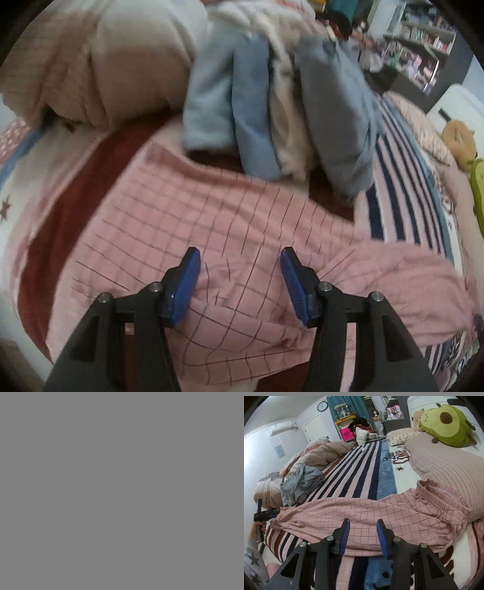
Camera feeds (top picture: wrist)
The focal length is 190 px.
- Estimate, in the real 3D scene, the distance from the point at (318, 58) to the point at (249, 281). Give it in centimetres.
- 18.8 cm
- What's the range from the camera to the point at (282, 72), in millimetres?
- 155 mm, roughly.
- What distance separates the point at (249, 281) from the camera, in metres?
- I'd estimate 0.138 m.
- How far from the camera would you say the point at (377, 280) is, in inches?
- 5.8 in, roughly.
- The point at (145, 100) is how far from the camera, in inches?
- About 7.6 in from the camera.
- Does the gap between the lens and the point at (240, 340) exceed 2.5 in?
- Yes.
